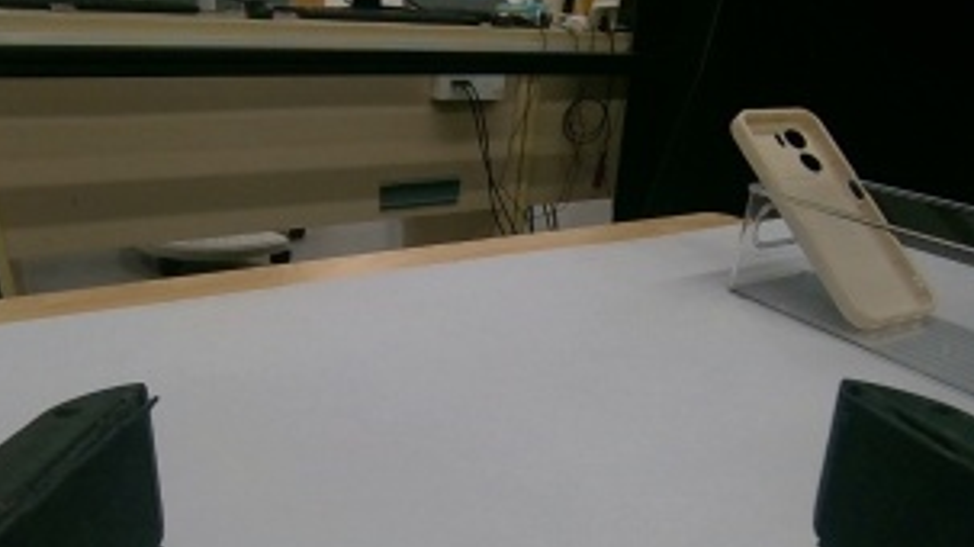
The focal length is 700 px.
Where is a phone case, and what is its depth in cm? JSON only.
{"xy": [879, 287], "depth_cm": 43.7}
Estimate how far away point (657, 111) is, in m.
1.465
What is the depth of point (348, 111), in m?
1.486
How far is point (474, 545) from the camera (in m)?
0.248
